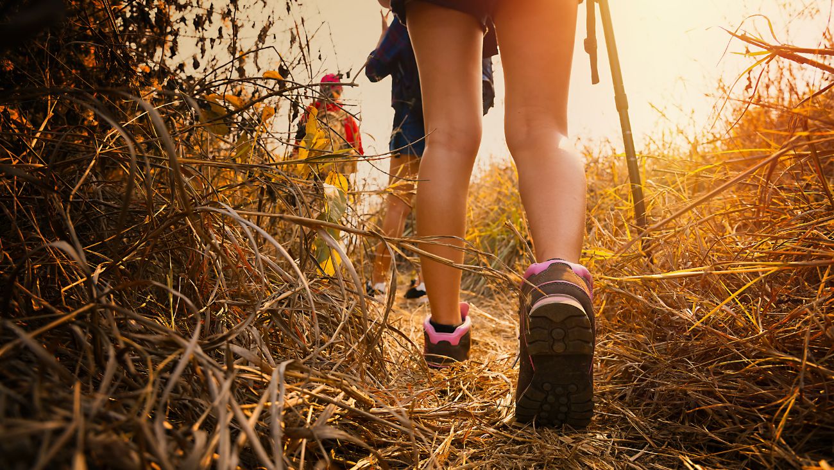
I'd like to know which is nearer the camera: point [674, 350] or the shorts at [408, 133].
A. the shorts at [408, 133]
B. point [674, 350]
B
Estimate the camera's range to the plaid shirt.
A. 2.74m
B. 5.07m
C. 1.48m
A
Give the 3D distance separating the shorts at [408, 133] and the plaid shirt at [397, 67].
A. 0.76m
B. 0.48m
B
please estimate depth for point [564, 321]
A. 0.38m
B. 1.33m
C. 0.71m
B
